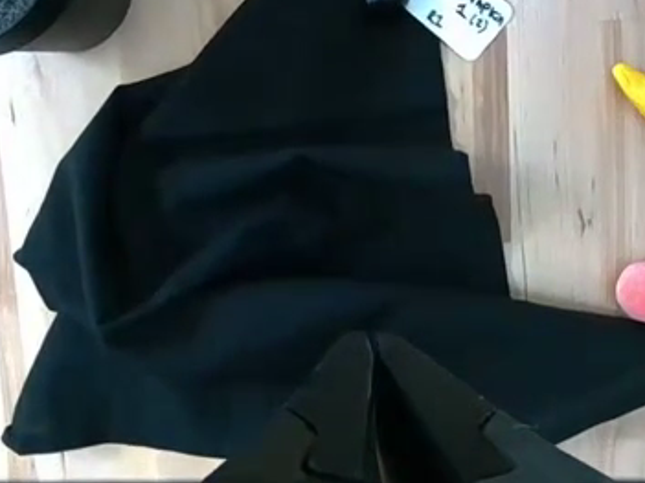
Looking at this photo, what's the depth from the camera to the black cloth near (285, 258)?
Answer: ~330 mm
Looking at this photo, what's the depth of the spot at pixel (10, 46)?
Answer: ~281 mm
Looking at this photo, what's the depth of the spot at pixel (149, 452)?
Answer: ~383 mm
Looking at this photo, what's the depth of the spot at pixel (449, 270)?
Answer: ~327 mm
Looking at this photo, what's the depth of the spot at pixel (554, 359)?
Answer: ~309 mm
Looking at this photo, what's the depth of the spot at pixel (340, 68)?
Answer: ~327 mm
